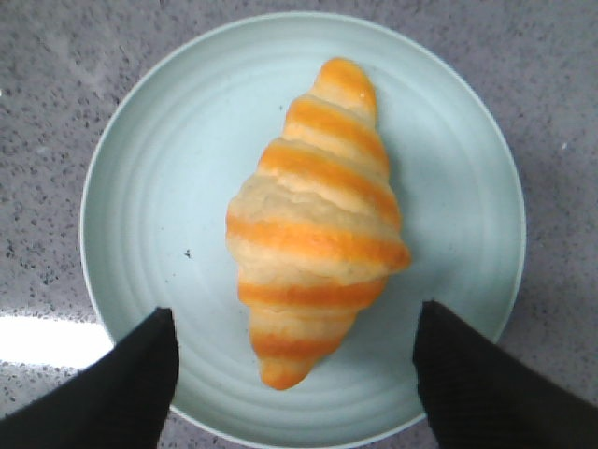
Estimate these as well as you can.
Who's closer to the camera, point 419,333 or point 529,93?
Point 419,333
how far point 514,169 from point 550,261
0.054 metres
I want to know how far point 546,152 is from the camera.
0.236 metres
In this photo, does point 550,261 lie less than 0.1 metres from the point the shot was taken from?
No
